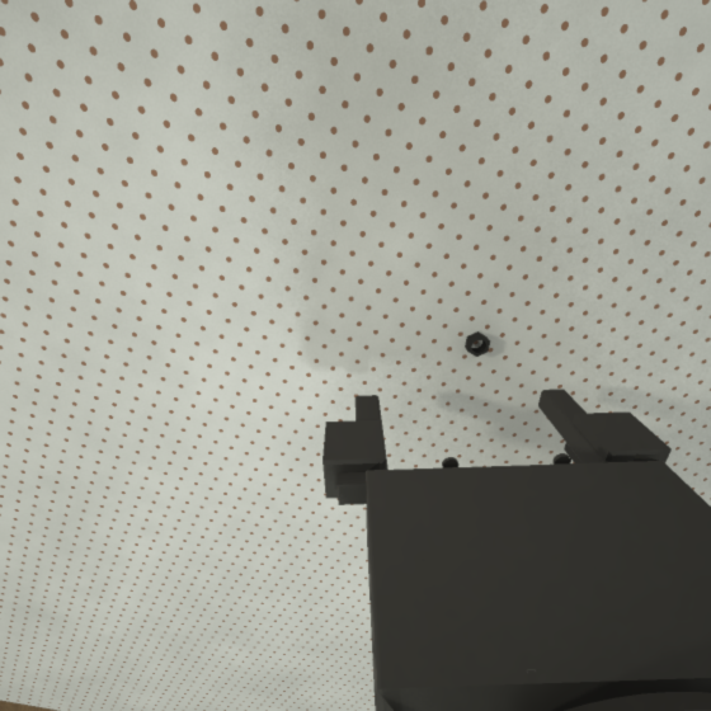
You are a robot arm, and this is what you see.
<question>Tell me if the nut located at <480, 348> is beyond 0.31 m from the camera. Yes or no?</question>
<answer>no</answer>
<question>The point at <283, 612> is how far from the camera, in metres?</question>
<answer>0.277</answer>
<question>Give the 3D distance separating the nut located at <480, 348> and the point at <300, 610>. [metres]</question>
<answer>0.243</answer>
